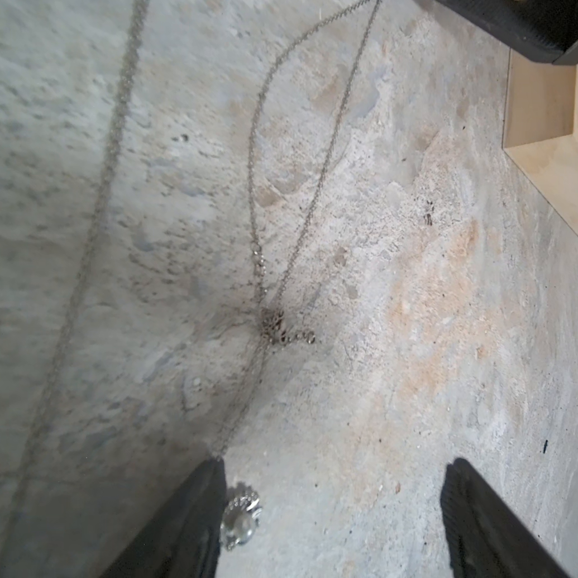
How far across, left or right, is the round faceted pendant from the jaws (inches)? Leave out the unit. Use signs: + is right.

-1.0

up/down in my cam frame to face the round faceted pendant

down

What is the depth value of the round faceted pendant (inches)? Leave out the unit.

4.1

